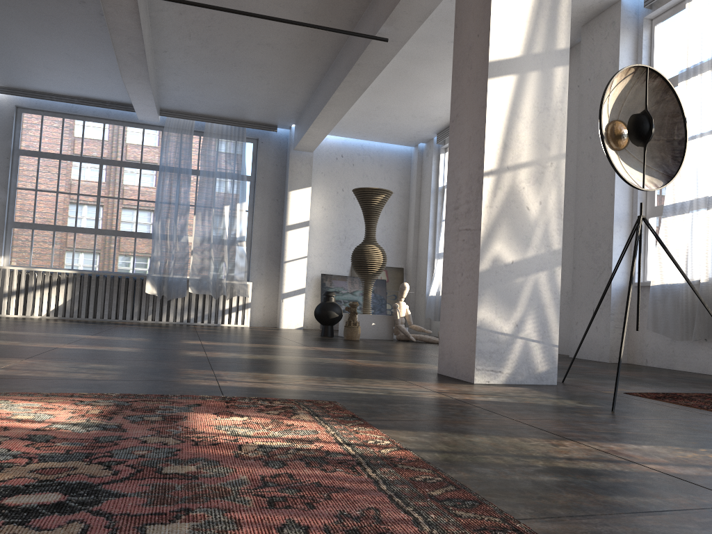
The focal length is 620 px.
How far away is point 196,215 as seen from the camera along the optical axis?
11608 millimetres

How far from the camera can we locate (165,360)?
4.20 m

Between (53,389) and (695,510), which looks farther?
(53,389)

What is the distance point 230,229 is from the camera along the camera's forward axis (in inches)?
464

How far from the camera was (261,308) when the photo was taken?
12195mm

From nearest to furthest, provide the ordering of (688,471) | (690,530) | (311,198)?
(690,530) < (688,471) < (311,198)

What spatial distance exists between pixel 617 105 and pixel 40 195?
10.5m

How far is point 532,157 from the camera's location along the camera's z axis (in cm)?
395

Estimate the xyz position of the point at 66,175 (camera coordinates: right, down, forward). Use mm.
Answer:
(-5733, -1904, 11174)

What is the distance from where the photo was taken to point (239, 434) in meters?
1.85

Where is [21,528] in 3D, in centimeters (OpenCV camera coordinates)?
(-60, 42, 103)

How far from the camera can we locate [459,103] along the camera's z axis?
14.0ft

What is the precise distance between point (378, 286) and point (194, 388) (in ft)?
32.7

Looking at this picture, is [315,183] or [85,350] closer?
[85,350]

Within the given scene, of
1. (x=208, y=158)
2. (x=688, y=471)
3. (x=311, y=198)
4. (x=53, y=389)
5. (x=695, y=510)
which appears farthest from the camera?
(x=311, y=198)

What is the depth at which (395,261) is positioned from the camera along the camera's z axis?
1308 centimetres

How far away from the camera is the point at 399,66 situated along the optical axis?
890cm

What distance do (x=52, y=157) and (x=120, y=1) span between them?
227 inches

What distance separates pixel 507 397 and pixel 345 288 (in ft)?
31.2

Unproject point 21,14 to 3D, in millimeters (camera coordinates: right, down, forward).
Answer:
(-4609, -3403, 7870)

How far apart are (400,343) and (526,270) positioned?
4518mm

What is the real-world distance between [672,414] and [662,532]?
1.84 m
